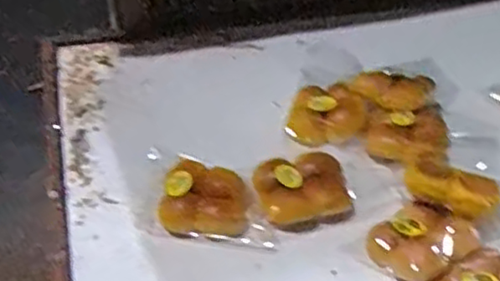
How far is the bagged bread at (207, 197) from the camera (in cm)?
87.2
